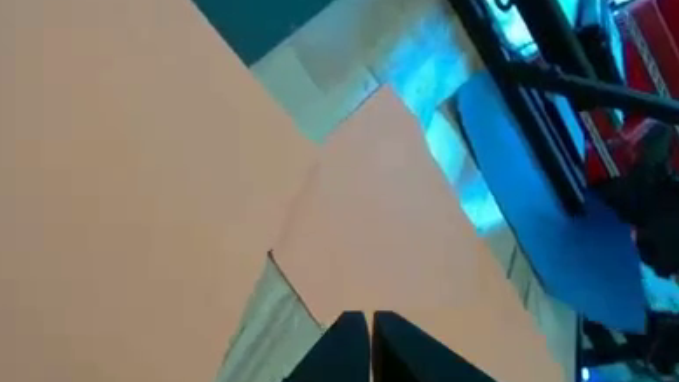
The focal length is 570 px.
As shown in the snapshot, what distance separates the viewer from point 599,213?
711 millimetres

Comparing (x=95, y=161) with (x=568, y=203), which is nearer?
(x=95, y=161)

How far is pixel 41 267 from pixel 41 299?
0.034 feet

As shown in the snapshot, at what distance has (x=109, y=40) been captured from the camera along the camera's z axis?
23.1 cm

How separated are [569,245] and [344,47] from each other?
0.42 meters

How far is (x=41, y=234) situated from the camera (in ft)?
0.58

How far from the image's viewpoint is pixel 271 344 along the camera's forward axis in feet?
0.79

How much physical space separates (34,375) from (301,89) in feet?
0.73

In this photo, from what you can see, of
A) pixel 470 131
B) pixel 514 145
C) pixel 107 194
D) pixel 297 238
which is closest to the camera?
pixel 107 194

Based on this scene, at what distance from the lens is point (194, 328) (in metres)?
0.21

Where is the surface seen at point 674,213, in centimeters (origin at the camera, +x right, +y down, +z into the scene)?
(34.9, 2.5, 61.3)

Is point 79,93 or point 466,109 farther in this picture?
point 466,109

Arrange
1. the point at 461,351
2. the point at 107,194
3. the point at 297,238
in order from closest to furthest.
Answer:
the point at 107,194 → the point at 297,238 → the point at 461,351

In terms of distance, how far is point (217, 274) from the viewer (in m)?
0.23

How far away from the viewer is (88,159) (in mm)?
201

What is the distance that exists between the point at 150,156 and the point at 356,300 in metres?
0.14

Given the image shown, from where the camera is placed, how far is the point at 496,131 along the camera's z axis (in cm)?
62.9

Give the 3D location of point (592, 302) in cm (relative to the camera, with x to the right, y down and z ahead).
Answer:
(27.7, 12.4, 63.2)

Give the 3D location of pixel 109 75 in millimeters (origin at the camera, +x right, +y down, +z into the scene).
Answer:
(-93, -46, 224)

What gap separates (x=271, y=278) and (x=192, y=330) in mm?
54

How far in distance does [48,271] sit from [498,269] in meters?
0.39

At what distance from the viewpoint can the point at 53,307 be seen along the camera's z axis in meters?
0.17

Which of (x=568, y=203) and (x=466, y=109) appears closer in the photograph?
(x=466, y=109)
